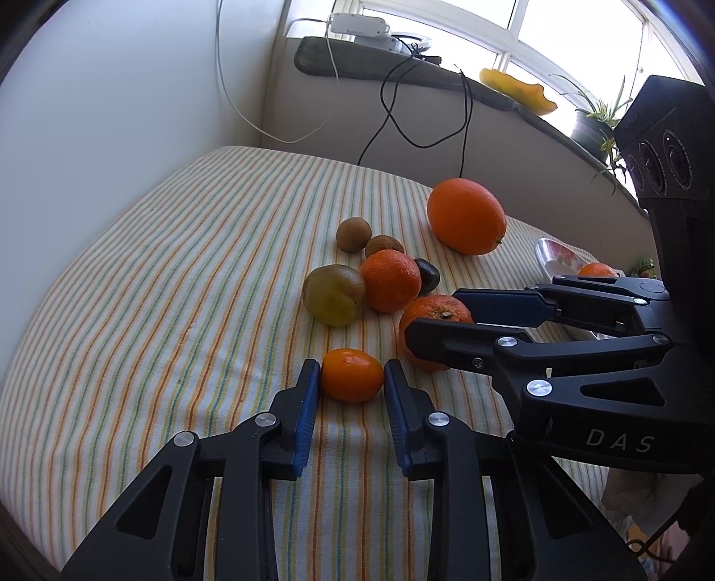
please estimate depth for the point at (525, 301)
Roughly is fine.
Seen from the camera, the point at (525, 301) lies at a depth of 12 cm.
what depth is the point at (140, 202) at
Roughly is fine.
The point at (140, 202) lies at roughly 19 cm from the camera.
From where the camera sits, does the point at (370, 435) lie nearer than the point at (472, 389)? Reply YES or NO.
YES
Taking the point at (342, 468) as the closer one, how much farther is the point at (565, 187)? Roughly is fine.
Along the optical axis, the point at (565, 187) is offset behind the point at (342, 468) by 36 cm.
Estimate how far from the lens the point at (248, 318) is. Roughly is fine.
From the viewpoint of this photo, the point at (248, 318) is 13 cm away.
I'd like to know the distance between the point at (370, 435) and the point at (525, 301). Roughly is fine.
Measured point to point, the point at (370, 435) and the point at (525, 301) are 10 cm apart.
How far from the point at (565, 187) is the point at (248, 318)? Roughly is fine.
The 3D distance between the point at (248, 318) and the point at (565, 187) comes to 69 cm.
